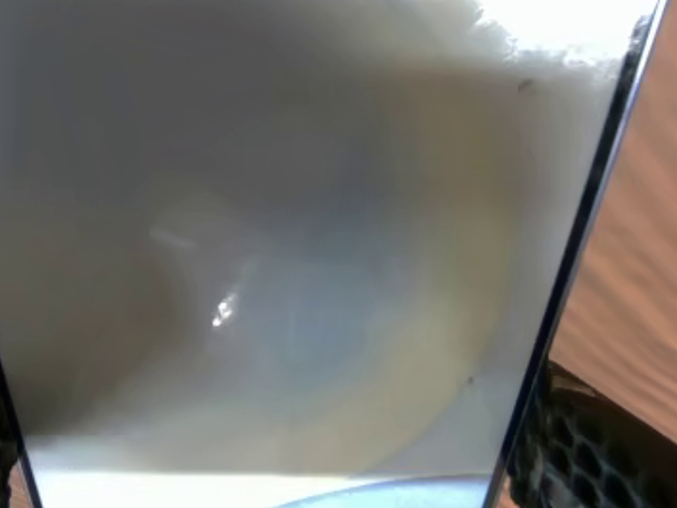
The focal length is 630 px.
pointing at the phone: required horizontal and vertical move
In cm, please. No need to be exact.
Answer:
0 centimeters to the right; 6 centimeters up
